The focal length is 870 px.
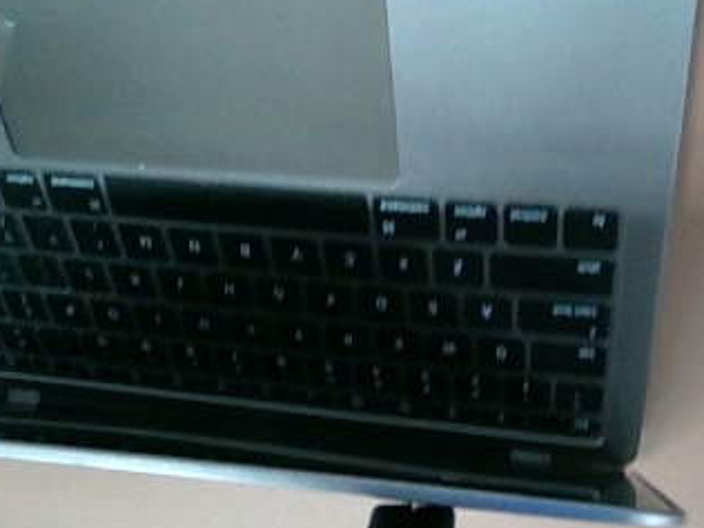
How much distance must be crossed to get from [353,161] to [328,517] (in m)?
0.197

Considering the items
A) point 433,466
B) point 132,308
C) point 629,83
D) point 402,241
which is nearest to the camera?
point 629,83

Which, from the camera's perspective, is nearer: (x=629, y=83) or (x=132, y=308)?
(x=629, y=83)

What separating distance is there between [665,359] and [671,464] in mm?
55

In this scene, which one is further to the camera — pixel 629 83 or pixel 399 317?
pixel 399 317

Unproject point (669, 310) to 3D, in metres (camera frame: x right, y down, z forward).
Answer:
(0.108, 0.016, 0.282)

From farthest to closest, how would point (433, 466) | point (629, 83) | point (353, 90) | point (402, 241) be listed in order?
point (433, 466)
point (402, 241)
point (353, 90)
point (629, 83)

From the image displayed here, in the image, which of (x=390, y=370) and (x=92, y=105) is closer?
(x=92, y=105)

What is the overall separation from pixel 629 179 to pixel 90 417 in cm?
24.3

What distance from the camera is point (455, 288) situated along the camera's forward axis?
0.959 ft

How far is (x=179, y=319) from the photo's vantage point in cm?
33.9

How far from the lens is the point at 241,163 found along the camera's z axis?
0.936ft

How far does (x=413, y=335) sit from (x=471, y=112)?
93 mm

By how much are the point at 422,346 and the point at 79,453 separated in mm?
141

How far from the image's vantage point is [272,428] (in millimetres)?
349

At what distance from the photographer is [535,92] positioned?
24.1cm

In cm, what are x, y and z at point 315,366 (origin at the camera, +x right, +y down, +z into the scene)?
(-1.3, 3.9, 33.4)

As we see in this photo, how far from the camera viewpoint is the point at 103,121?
0.292m

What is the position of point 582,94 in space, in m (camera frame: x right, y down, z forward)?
(0.065, -0.048, 0.238)

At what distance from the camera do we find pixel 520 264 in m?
0.279

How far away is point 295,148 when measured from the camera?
0.276m

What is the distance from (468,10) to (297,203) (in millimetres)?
90

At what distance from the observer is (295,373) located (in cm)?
33.8
